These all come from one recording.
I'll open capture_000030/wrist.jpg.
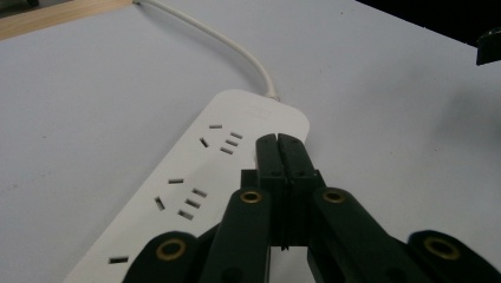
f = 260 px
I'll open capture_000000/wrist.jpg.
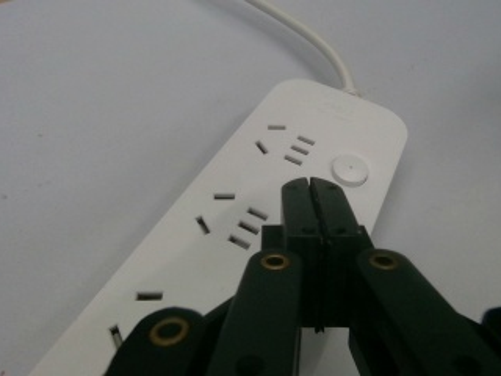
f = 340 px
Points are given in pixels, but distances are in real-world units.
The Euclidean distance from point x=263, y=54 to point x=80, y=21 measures 13.4 centimetres.
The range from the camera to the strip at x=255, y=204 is 12.3 centimetres.
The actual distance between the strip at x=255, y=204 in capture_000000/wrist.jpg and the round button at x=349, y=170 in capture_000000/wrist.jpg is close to 4.0 centimetres.
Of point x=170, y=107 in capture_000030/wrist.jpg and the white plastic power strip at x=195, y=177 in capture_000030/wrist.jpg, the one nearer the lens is the white plastic power strip at x=195, y=177 in capture_000030/wrist.jpg.
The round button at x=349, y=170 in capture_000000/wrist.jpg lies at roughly 13.0 centimetres from the camera.
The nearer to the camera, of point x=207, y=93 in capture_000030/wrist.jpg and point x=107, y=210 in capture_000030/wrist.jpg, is point x=107, y=210 in capture_000030/wrist.jpg.
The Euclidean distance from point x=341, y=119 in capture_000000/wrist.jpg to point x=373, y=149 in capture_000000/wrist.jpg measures 2.0 centimetres.
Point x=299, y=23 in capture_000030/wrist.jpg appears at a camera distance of 30.3 centimetres.
